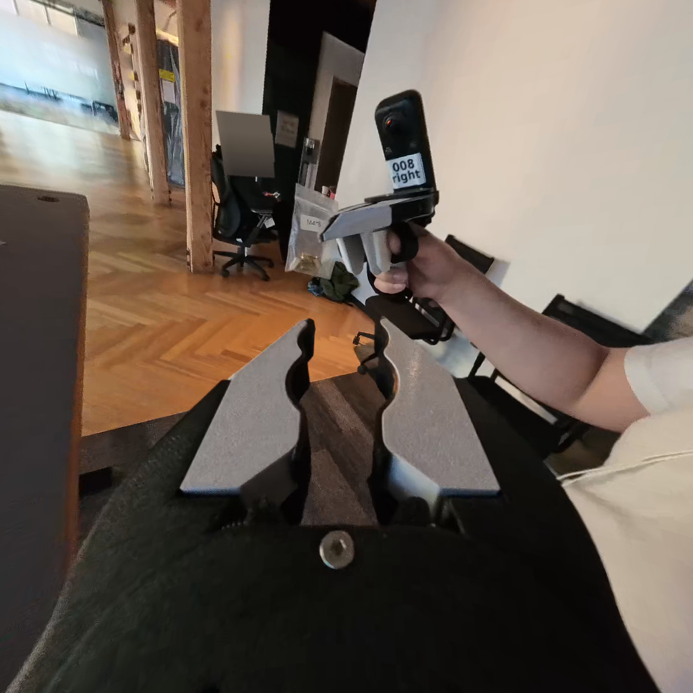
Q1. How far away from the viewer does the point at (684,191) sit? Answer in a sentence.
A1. The depth of the point at (684,191) is 123.9 centimetres.

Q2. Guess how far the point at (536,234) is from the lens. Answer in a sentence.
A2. In this image, the depth of the point at (536,234) is roughly 169.6 centimetres.

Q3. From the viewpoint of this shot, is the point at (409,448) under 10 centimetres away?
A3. yes

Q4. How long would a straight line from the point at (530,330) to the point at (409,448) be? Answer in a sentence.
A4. The point at (530,330) and the point at (409,448) are 33.9 centimetres apart.

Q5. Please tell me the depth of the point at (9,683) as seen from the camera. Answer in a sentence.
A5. The camera is separated from the point at (9,683) by 14.6 centimetres.

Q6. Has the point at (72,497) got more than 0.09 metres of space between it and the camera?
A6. yes

